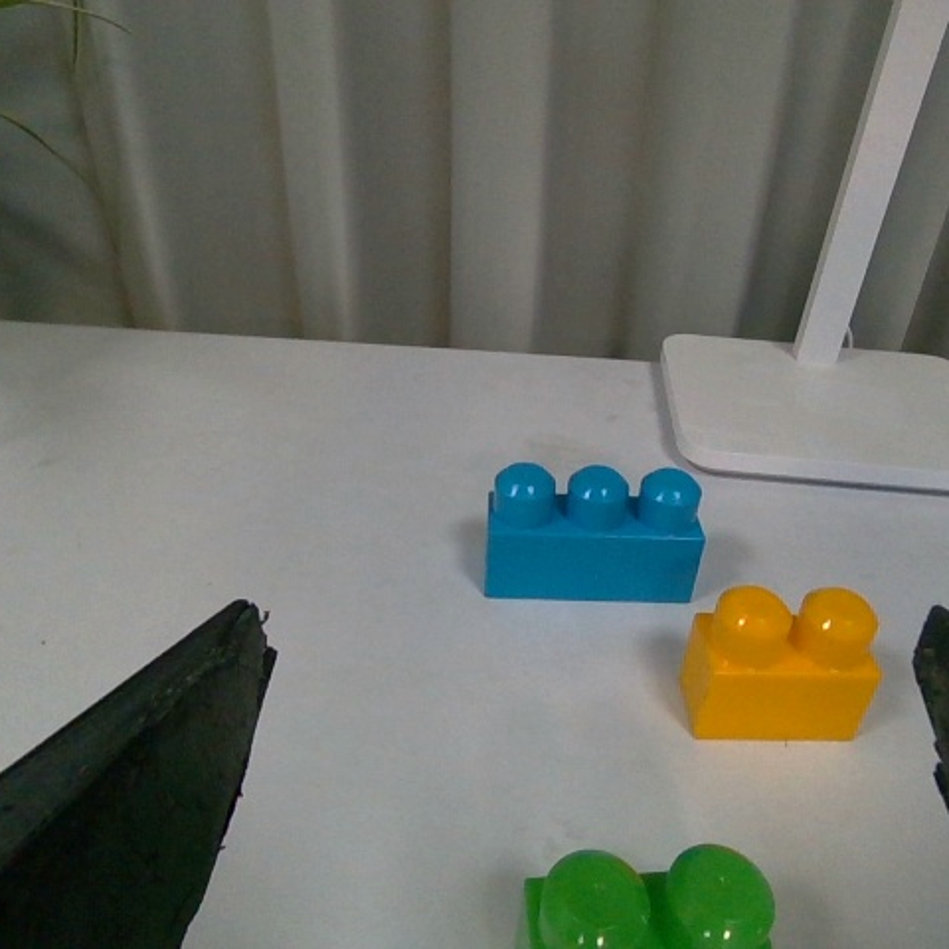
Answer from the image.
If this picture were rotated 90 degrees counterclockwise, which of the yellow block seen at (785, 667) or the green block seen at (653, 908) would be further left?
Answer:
The yellow block.
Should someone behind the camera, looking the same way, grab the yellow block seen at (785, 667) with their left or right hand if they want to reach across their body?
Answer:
Left.
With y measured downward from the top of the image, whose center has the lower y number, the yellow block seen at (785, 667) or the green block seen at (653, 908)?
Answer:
The yellow block.
